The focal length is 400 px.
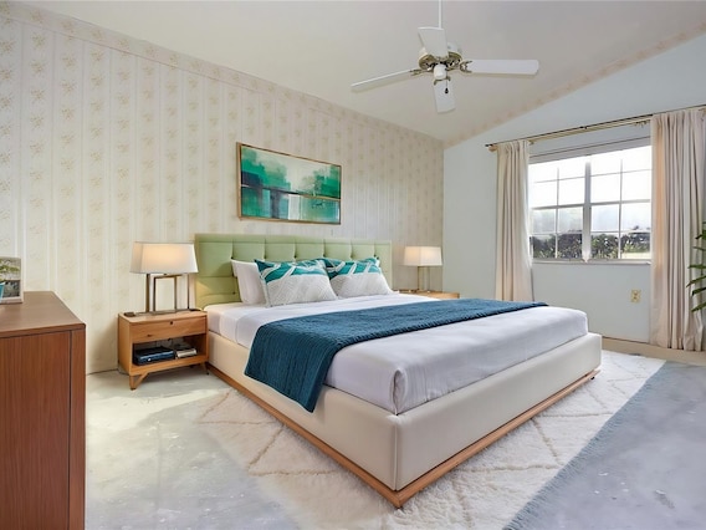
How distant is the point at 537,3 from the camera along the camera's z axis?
3.16 m

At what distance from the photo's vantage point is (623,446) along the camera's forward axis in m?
2.02

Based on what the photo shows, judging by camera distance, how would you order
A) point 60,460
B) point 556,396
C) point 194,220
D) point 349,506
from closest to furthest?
point 60,460
point 349,506
point 556,396
point 194,220

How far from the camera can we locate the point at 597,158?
174 inches

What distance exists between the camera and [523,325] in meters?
2.42

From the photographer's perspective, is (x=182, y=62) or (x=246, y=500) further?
(x=182, y=62)

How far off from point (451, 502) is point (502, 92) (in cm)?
432

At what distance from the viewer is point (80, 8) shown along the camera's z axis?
9.46ft

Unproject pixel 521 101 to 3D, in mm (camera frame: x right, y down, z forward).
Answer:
(2033, -1968, 4738)

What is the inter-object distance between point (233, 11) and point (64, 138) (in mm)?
1544

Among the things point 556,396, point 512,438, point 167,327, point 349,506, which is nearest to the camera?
point 349,506

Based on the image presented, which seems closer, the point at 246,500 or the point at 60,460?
the point at 60,460

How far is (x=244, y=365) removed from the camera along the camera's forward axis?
2.70 meters

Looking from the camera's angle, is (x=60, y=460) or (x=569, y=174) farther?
(x=569, y=174)

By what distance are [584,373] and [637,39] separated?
325cm

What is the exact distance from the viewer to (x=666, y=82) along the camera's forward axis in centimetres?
390

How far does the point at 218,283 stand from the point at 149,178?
1.02 m

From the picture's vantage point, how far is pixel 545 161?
4758 mm

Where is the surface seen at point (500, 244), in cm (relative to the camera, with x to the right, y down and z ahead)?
(190, -26, 506)

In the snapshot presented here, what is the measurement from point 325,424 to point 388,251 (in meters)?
3.22

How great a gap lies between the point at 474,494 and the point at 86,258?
3083 mm

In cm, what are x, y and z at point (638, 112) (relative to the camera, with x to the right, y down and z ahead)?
(299, -159, 407)

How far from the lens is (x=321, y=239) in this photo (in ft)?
14.0
